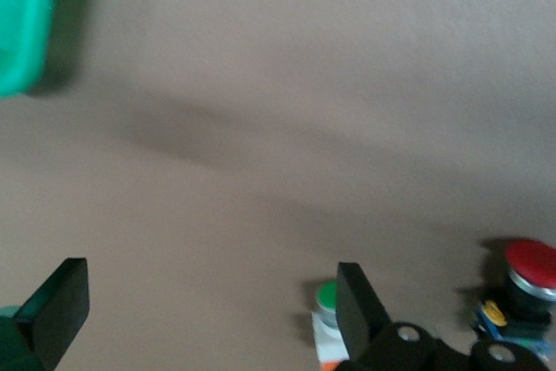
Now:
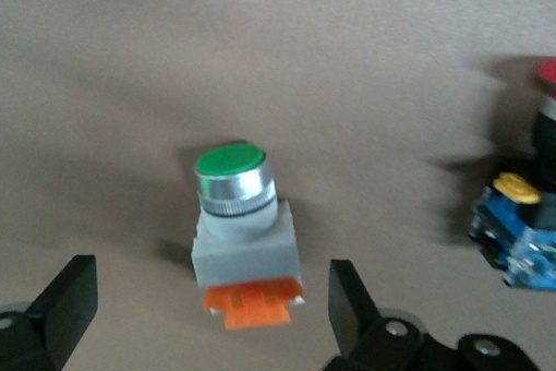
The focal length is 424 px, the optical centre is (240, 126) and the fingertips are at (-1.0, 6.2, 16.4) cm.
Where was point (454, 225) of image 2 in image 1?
[460, 319]
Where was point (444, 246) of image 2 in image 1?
[455, 330]
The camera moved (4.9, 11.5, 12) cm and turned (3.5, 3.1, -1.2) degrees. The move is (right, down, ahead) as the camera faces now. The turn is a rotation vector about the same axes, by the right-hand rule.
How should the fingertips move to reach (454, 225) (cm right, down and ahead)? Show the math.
In image 1: (460, 319)
Lens distortion: small
Without the rotation = (460, 319) rotated by (-3.5, -3.1, 1.2) degrees = (433, 350)
Disparity in y = 350 - 225 = 125 px
Pixels from centre = 350 - 126 = 224 px
Depth = (focal length * move down - pixels from centre * move ahead) / disparity = (424 * 11.5 - 224 * 12) / 125 = (4876 - 2688) / 125 = 2188 / 125 = 17.5 cm
Right of the camera = (x - centre x) * depth / focal length = (454 - 240) * 17.5 / 424 = 8.8 cm
Down from the camera = (y - centre y) * depth / focal length = (225 - 126) * 17.5 / 424 = 4.1 cm
Offset = (right, down, depth) - fingertips = (8.8, 4.1, 17.5) - (-1.0, 6.2, 16.4) = (9.8, -2.1, 1.1) cm
Between the fingers? no
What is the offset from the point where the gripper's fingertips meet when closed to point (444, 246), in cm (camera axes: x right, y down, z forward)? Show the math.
In image 1: (455, 330)
Lens distortion: small
Without the rotation = (455, 330) rotated by (-3.5, -3.1, 1.2) degrees = (429, 361)
Disparity in y = 361 - 246 = 115 px
Pixels from centre = 361 - 126 = 235 px
Depth = (focal length * move down - pixels from centre * move ahead) / disparity = (424 * 11.5 - 235 * 12) / 115 = (4876 - 2820) / 115 = 2056 / 115 = 17.9 cm
Right of the camera = (x - centre x) * depth / focal length = (444 - 240) * 17.9 / 424 = 8.6 cm
Down from the camera = (y - centre y) * depth / focal length = (246 - 126) * 17.9 / 424 = 5.1 cm
Offset = (right, down, depth) - fingertips = (8.6, 5.1, 17.9) - (-1.0, 6.2, 16.4) = (9.6, -1.1, 1.5) cm
Between the fingers? no
